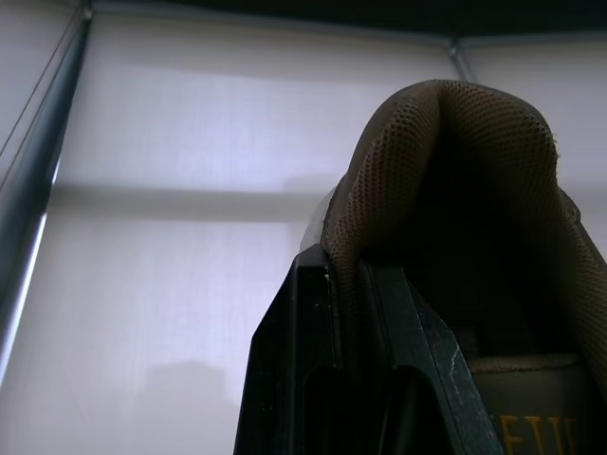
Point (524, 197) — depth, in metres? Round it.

0.09 metres

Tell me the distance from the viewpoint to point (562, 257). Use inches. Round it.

3 inches

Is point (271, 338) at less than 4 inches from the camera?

Yes

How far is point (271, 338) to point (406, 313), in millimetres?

25 millimetres

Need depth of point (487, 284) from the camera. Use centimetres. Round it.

10 centimetres

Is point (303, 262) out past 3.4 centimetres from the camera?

Yes

